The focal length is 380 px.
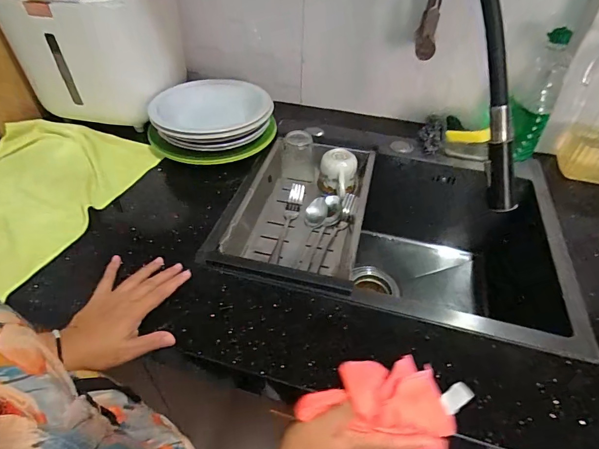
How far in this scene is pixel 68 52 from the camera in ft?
2.020

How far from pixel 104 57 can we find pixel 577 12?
77.9 centimetres

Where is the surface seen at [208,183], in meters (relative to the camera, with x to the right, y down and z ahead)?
(-0.166, -0.076, 0.691)

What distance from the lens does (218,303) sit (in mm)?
485

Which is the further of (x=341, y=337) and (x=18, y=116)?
(x=18, y=116)

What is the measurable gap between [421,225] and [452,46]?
0.347m

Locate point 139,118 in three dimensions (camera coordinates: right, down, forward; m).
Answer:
(-0.310, -0.205, 0.725)

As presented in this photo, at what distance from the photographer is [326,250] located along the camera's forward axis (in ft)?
2.015

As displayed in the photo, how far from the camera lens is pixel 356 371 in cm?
41.1

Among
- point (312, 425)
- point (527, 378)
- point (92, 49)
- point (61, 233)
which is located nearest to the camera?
point (312, 425)

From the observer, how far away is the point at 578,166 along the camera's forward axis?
675 mm

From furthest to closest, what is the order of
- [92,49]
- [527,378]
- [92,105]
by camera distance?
1. [92,105]
2. [92,49]
3. [527,378]

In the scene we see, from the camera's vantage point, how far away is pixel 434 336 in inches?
18.36

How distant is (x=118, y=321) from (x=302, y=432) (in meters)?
0.241

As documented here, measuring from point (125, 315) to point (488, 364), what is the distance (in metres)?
0.426

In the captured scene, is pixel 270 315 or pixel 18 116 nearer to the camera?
pixel 270 315

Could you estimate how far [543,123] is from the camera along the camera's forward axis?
0.661 m

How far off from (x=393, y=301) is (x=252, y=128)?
369 millimetres

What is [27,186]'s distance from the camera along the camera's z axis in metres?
0.635

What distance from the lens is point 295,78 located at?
31.45 inches

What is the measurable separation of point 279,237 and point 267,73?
403 millimetres

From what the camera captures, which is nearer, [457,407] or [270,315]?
[457,407]

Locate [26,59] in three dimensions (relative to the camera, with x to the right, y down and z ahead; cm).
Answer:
(-47.8, -28.9, 65.1)
